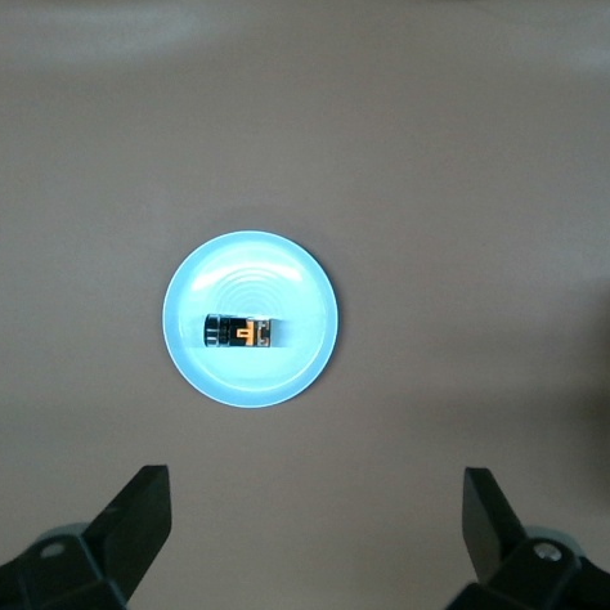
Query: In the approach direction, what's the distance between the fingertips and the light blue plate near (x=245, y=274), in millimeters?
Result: Close to 378 millimeters.
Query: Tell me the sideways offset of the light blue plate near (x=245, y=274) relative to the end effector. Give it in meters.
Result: Around 0.100 meters to the left.
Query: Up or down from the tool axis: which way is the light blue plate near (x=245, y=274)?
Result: It's up in the gripper's frame.
